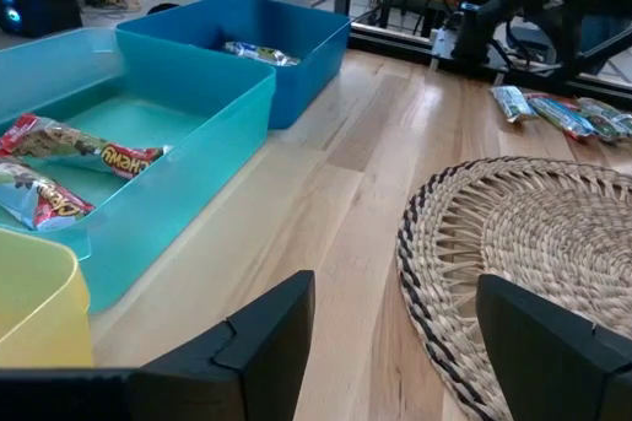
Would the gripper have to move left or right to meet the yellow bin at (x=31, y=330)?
left

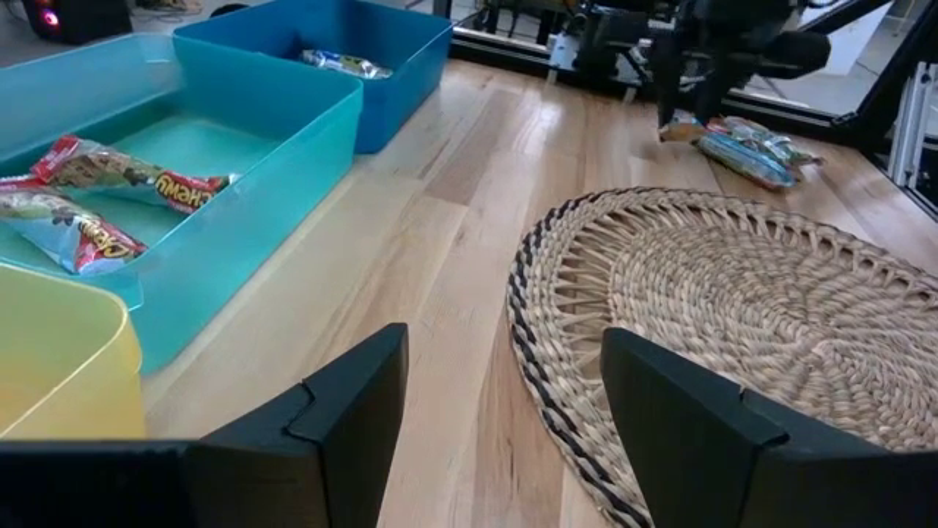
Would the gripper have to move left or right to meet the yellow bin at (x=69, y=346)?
left

